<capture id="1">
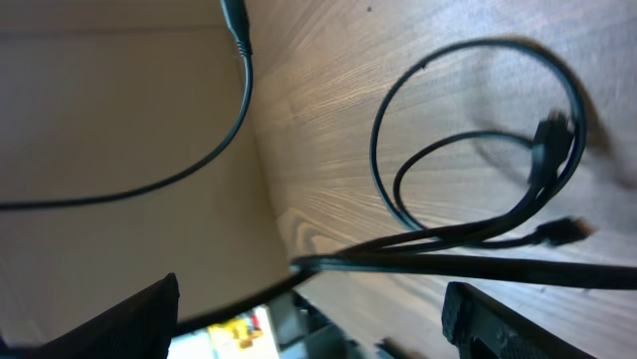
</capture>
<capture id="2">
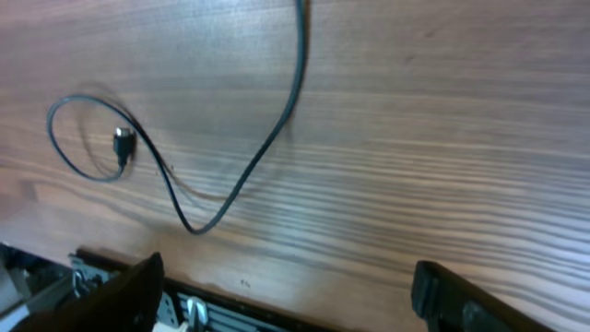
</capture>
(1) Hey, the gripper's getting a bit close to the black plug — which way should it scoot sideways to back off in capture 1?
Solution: left
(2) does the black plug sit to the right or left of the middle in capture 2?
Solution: left
